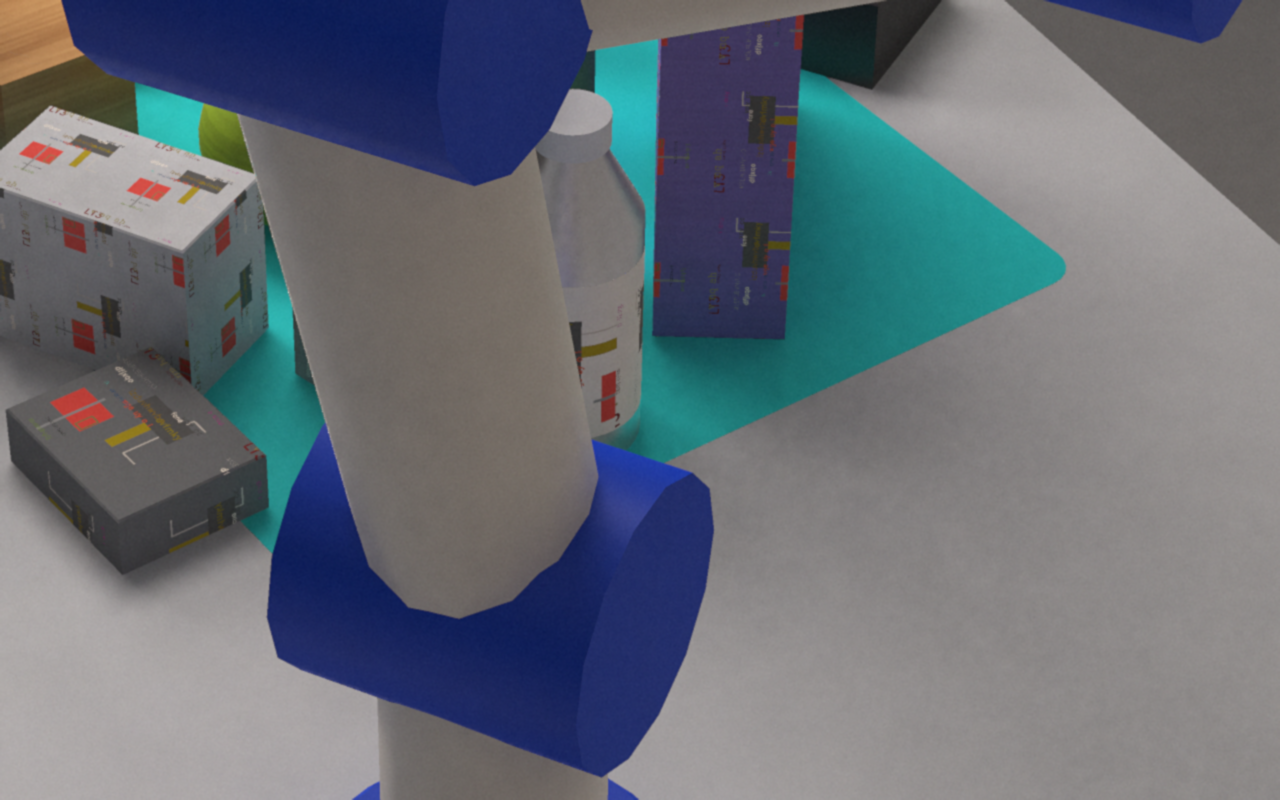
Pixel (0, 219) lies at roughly 1.54 metres from the camera.
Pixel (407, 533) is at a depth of 1.14 metres.
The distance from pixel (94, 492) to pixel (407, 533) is 0.36 metres.
